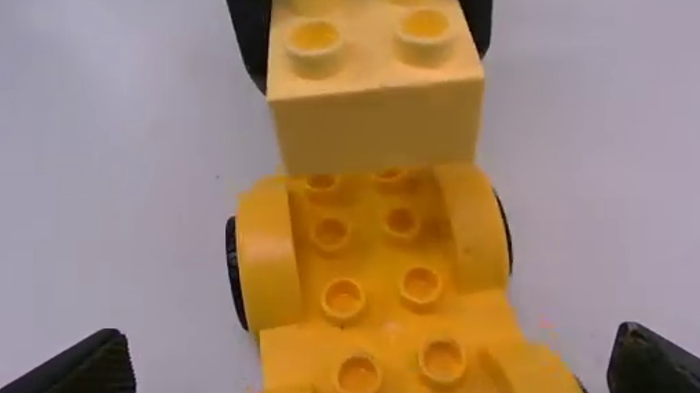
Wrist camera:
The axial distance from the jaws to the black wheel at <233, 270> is 0.021 meters.
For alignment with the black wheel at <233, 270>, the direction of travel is left.
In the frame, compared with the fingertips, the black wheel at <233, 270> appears higher.
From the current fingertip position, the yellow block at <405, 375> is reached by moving 0.007 meters to the right, 0.008 meters down and 0.003 meters forward.
